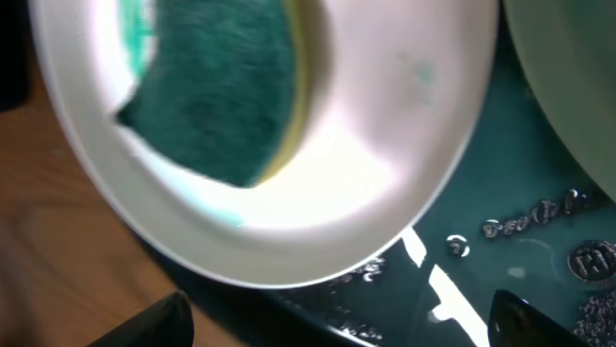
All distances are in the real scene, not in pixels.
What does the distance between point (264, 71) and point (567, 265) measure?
4.43 inches

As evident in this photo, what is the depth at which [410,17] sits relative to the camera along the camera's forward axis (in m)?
0.120

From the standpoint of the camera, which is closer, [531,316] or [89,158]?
[531,316]

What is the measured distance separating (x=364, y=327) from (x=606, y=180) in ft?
0.350

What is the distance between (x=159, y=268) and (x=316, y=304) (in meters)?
0.100

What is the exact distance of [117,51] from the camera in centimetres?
18.4

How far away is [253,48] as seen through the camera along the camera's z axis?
0.411ft

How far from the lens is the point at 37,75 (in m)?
0.234

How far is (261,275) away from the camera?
16.3cm

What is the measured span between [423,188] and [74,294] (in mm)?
264

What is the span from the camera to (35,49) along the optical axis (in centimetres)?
22.8

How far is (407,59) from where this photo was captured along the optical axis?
0.124 m

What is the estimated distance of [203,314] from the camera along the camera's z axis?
0.204 meters

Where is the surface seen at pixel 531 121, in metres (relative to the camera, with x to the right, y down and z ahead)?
(0.066, -0.015, 0.113)

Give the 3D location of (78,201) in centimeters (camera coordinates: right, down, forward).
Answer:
(-13.8, 1.7, 24.8)

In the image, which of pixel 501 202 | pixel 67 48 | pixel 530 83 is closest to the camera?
pixel 530 83

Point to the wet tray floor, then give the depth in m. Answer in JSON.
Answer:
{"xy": [535, 266], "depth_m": 0.124}

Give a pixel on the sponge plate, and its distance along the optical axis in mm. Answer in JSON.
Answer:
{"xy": [363, 155], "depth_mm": 142}

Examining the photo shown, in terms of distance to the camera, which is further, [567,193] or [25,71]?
[25,71]
